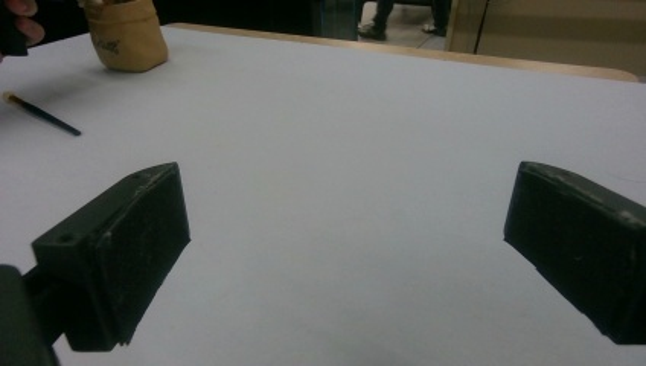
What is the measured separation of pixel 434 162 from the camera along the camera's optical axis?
0.235m

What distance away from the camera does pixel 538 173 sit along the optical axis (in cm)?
8.1

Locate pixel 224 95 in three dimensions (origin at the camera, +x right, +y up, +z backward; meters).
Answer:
(-0.103, 0.092, -0.348)

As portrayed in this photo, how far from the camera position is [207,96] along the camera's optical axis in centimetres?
34.7

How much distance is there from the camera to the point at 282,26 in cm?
149.4

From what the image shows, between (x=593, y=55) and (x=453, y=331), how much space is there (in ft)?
5.078

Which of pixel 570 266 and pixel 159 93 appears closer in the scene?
pixel 570 266

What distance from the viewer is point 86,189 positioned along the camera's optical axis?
0.758 ft

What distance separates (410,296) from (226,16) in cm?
150.5

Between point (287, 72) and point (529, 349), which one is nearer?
point (529, 349)

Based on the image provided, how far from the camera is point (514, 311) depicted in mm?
144

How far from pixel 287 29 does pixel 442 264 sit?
5.086ft

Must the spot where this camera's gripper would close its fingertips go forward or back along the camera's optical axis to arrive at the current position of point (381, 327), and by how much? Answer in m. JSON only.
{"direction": "forward", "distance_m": 0.030}

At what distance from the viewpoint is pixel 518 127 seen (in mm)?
265

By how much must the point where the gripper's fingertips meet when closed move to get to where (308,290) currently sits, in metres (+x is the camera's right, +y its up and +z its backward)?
(-0.016, -0.045, -0.047)

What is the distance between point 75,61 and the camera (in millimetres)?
463

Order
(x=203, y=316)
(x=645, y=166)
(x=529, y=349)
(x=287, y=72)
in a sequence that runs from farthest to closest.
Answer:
(x=287, y=72) > (x=645, y=166) > (x=203, y=316) > (x=529, y=349)

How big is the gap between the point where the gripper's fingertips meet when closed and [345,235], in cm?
7.7

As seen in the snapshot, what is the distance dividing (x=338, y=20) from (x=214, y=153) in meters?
1.801

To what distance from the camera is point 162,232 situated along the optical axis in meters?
0.079

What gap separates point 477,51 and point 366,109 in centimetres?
133.1

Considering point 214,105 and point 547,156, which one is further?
point 214,105

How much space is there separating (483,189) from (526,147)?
0.067 metres

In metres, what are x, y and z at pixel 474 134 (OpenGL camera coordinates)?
(0.120, 0.038, -0.261)

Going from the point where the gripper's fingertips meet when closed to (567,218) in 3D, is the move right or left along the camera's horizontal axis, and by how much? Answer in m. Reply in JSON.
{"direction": "right", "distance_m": 0.046}

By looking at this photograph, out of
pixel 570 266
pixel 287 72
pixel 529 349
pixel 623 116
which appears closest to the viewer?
pixel 570 266

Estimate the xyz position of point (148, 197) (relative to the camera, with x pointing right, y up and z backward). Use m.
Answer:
(-0.039, -0.003, -0.074)
